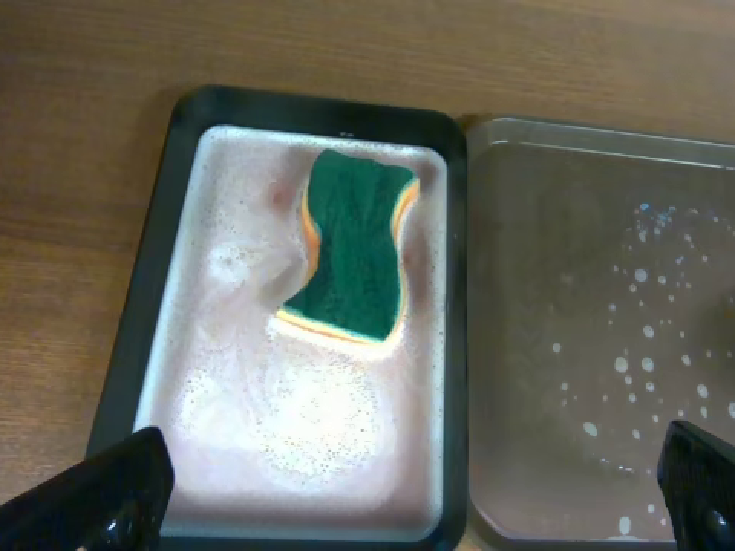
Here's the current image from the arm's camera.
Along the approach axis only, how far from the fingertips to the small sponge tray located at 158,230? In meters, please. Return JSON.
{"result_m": 0.218}

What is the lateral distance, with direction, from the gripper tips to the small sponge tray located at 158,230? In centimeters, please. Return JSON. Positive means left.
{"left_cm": 16.3}

